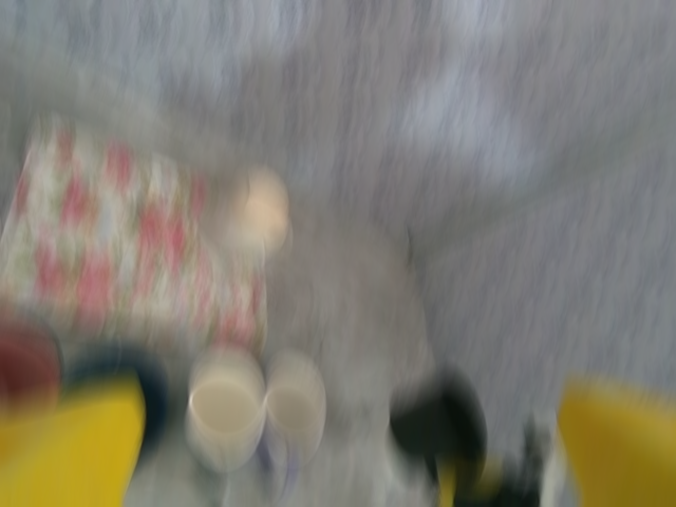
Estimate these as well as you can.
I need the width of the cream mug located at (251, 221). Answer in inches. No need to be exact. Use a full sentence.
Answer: Edge to edge, the cream mug located at (251, 221) spans 5 inches.
